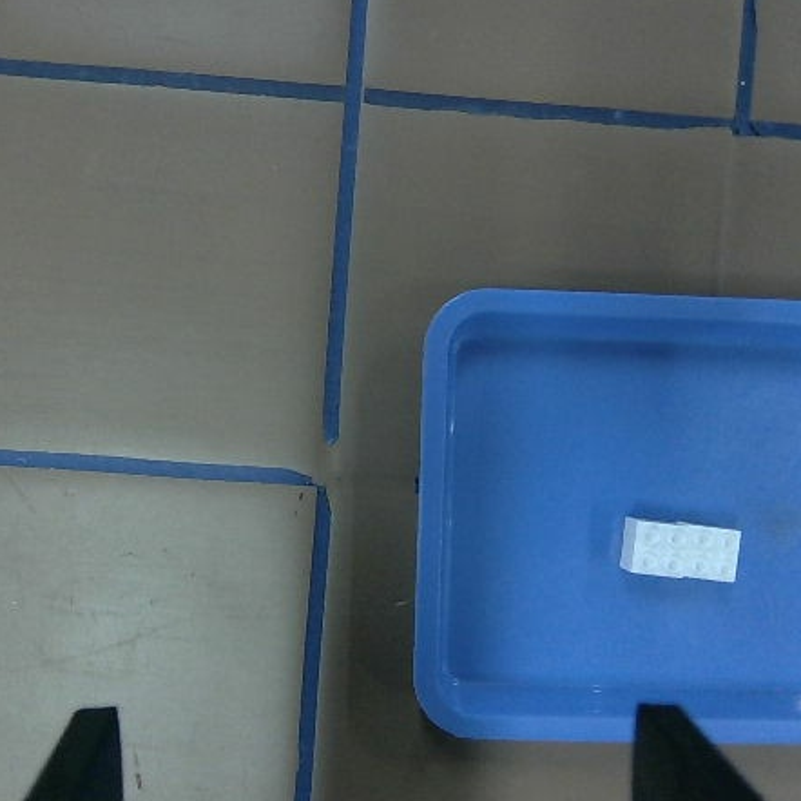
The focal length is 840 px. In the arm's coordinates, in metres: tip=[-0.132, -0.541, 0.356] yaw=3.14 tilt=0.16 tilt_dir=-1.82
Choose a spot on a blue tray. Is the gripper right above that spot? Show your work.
Blue tray: at (584, 410)
Spot straight below the gripper: (319, 528)
Gap right in the image ≈ 0.168 m
Gap up in the image ≈ 0.071 m
Image right, in the arm's axes = (cos(yaw), sin(yaw)) = (cos(3.14), sin(3.14)) = (-1.000, 0.002)
Image up, in the arm's axes = (-sin(yaw), cos(yaw)) = (-0.002, -1.000)
Move = gap right × image right + gap up × image up = 0.168 × (-1.000, 0.002) + 0.071 × (-0.002, -1.000) = (-0.168, -0.071) m
New position = tip + move = (-0.132, -0.541) + (-0.168, -0.071) = (-0.300, -0.612) m
Distance to move = √((-0.168)² + (-0.071)²) = 0.182 m
Lined up (within 0.02 m)? 0.182 ≥ 0.02, so no
